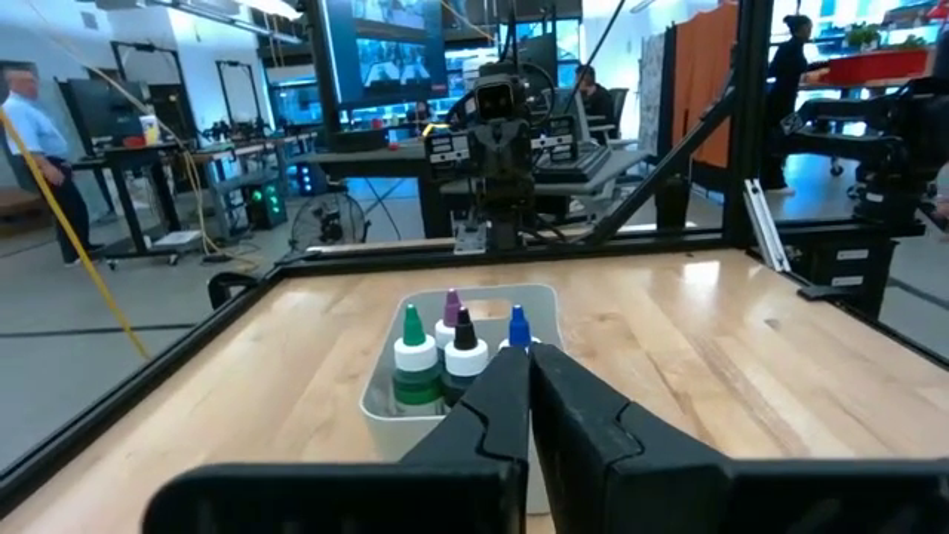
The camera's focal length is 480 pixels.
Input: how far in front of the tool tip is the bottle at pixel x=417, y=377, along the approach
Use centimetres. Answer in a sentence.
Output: That'd be 17.1 cm.
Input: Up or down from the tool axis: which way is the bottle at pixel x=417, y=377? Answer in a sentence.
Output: It's down.
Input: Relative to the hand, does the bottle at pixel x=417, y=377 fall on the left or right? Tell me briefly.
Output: Confirmed: left.
